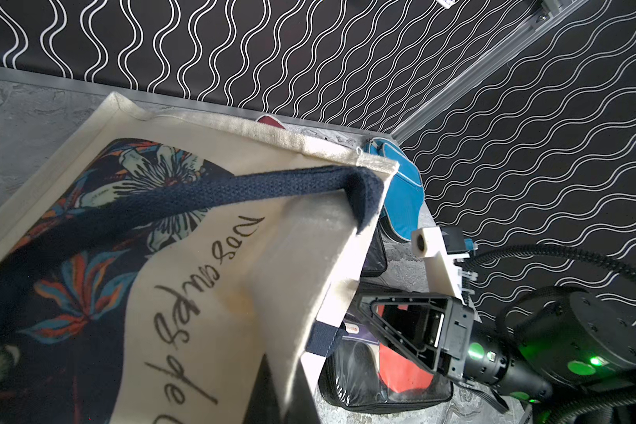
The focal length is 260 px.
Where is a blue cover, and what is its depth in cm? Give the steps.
Position in the image: (404, 201)
Endpoints: (388, 140), (408, 241)
Apparent size = √((408 - 388)² + (241 - 140)²) = 103 px
Real size ≈ 25.5 cm
Depth = focal length · real size / apparent size = 260 · 25.5 / 103 = 64.4 cm
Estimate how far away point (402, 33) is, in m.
0.509
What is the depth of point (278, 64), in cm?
47.5
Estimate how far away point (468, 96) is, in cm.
70.1
